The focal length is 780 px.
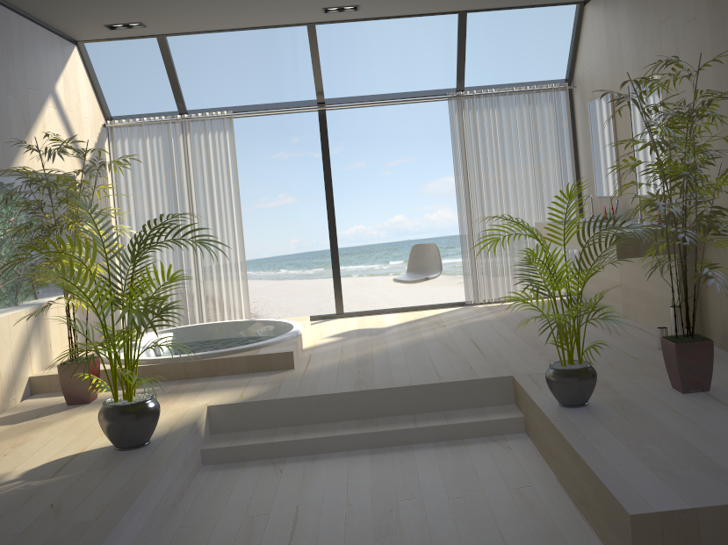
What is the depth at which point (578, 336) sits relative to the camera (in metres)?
3.95

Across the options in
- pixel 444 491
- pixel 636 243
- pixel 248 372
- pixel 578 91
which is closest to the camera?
pixel 444 491

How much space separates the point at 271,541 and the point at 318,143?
585 inches

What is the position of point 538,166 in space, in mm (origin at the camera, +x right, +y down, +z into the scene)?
(1711, -1037, 7491)

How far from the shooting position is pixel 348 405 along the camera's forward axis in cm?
474

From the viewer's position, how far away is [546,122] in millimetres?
7461

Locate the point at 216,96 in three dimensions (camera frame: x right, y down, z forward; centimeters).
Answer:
(-328, -390, 1716)

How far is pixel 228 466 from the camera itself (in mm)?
4443

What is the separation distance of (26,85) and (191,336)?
252 centimetres

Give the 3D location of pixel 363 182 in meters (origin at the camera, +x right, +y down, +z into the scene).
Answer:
(-0.02, -2.06, 17.82)

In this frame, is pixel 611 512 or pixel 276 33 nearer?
pixel 611 512

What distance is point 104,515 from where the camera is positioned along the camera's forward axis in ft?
10.4

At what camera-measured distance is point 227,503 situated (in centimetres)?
390

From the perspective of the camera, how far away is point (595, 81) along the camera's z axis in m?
6.73

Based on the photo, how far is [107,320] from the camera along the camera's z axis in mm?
7207

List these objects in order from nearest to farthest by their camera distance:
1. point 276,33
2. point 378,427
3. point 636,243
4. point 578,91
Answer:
point 378,427 < point 636,243 < point 578,91 < point 276,33

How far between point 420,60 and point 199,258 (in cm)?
1132

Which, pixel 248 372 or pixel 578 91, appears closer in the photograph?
pixel 248 372

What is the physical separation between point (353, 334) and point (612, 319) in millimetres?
3156

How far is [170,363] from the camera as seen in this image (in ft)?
18.2

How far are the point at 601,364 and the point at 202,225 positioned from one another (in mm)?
4202

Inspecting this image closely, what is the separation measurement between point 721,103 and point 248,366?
139 inches
